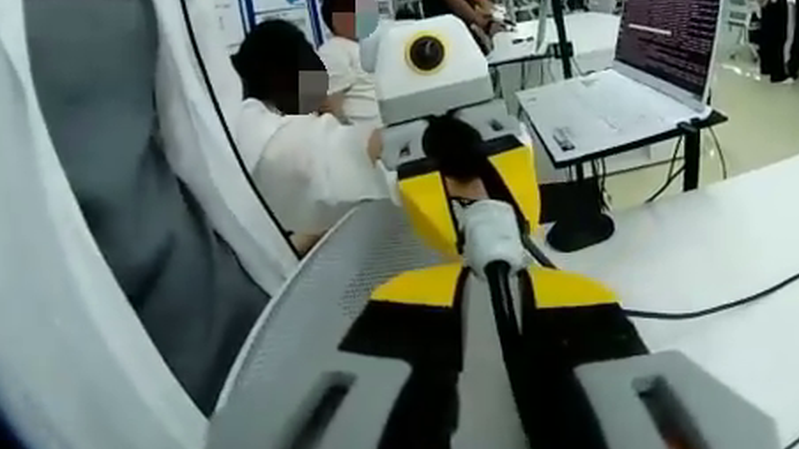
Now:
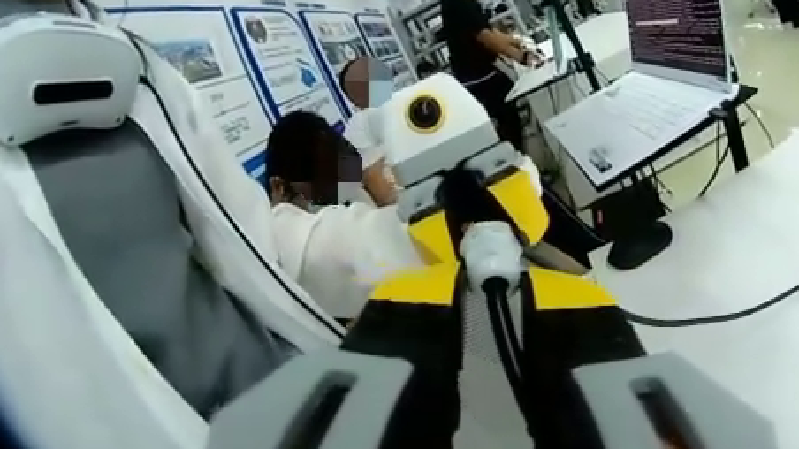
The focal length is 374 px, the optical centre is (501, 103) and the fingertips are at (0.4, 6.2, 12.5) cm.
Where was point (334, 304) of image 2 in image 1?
[281, 211]
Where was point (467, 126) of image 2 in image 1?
[465, 76]
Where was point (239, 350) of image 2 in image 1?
[179, 239]
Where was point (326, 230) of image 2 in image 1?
[291, 134]
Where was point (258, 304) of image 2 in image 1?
[209, 200]
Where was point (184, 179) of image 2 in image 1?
[175, 45]
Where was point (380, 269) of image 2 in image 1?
[338, 188]
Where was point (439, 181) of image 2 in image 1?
[425, 126]
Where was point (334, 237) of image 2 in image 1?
[298, 144]
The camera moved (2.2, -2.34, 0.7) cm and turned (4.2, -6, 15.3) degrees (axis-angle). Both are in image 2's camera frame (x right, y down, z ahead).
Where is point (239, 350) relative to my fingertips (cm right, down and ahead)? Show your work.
Same point in image 1: (179, 239)
Lens distortion: too large to triangulate
Estimated depth ≈ 17.6 cm
Right of the camera ≈ -19.1 cm
Down from the camera ≈ 18.1 cm
From the fingertips = (right, down, depth) − fingertips = (-19.1, 18.1, 17.6) − (0.4, 6.2, 12.5) = (-19.5, 11.9, 5.1) cm
If I closed now, would that point be between the fingertips? no
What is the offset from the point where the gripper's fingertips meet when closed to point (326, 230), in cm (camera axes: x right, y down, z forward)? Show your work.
Same point in image 1: (291, 134)
Lens distortion: large, but it mostly cancels out here
Without the rotation = (291, 134) rotated by (-4.2, 6, -15.3) degrees = (355, 207)
Shift in x = 355 − 326 = 29 px
Pixels from centre = 355 − 501 = -146 px
Depth = (focal length × move right − pixels from centre × move ahead) ÷ shift = (374 × 2.2 − (-146) × 0.7) ÷ 29 = (822.8 − (-102.2)) ÷ 29 = 925 ÷ 29 = 31.9 cm
Right of the camera ≈ -17.0 cm
Down from the camera ≈ 12.3 cm
From the fingertips = (right, down, depth) − fingertips = (-17.0, 12.3, 31.9) − (0.4, 6.2, 12.5) = (-17.4, 6.1, 19.4) cm
If I closed now, would that point be between the fingertips? no
